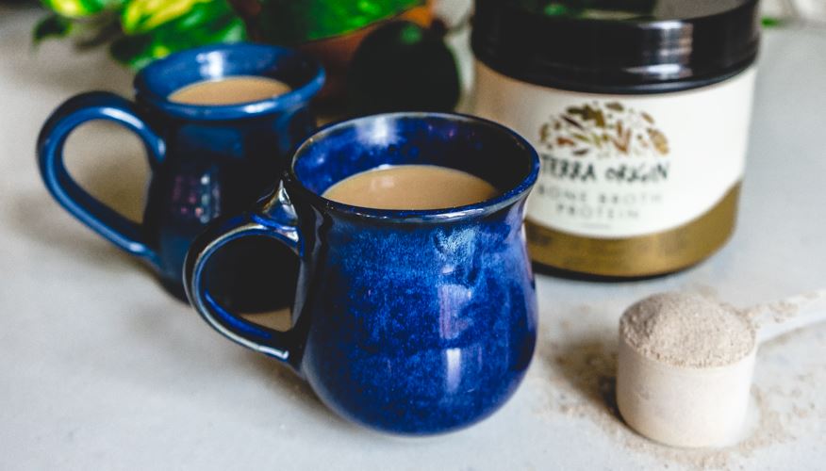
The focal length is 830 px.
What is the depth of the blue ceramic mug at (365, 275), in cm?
37.1
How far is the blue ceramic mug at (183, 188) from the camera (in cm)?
48.3
